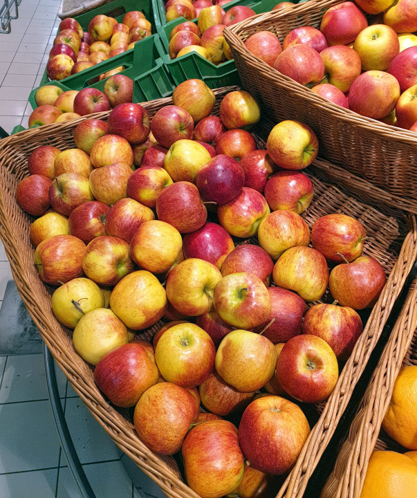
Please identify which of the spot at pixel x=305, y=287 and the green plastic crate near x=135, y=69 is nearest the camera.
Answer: the spot at pixel x=305, y=287
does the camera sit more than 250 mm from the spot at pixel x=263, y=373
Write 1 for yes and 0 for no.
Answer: 1
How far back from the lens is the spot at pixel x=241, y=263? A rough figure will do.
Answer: about 703 mm
